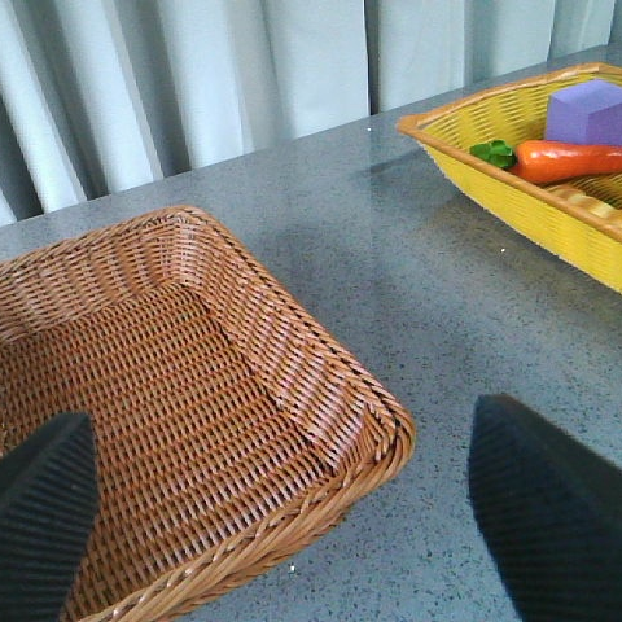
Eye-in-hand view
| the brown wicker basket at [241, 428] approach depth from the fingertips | 25.3 centimeters |
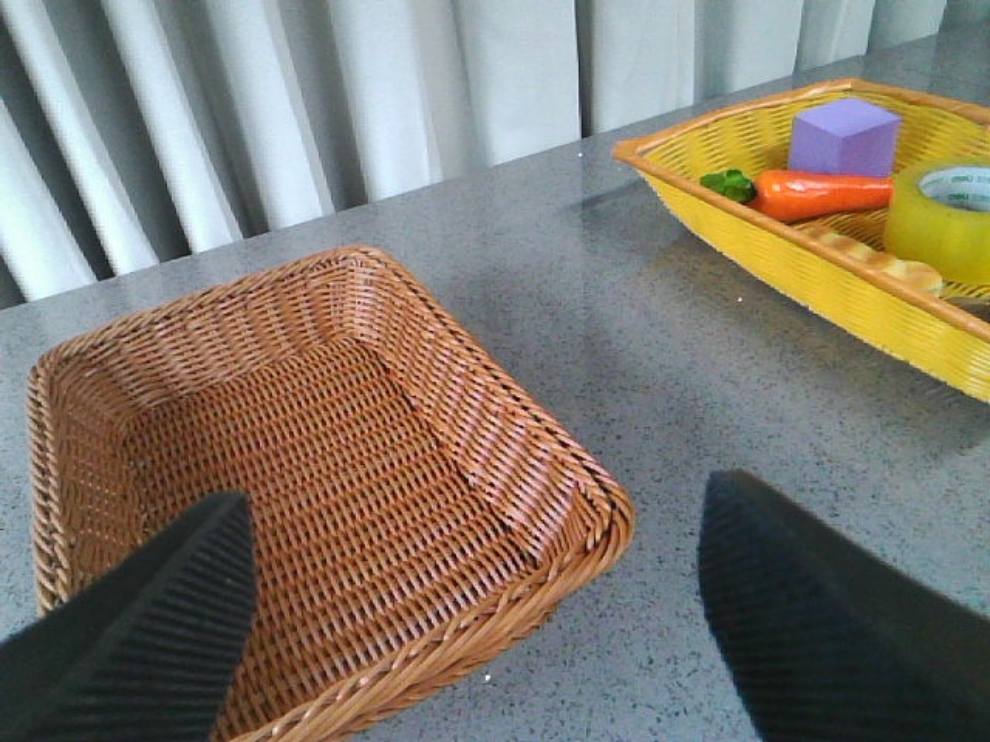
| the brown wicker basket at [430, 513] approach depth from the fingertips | 25.1 centimeters |
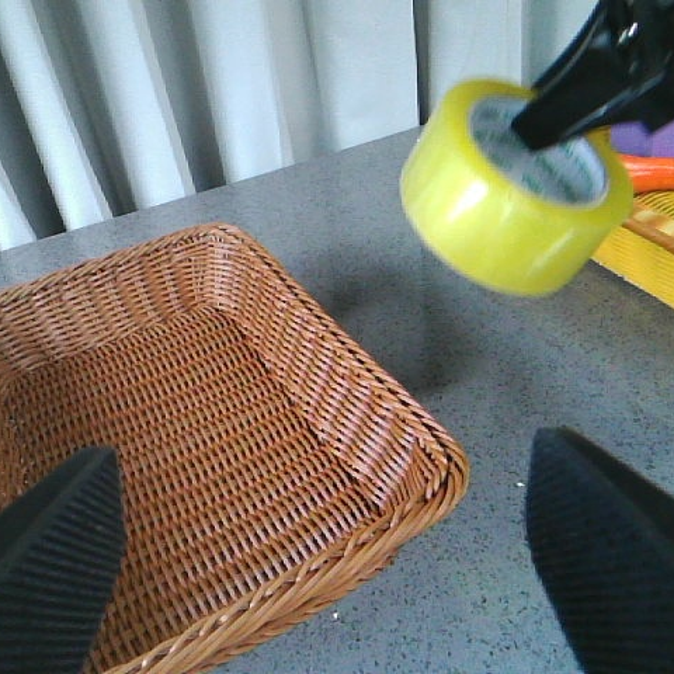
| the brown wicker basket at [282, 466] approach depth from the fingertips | 25.1 centimeters |
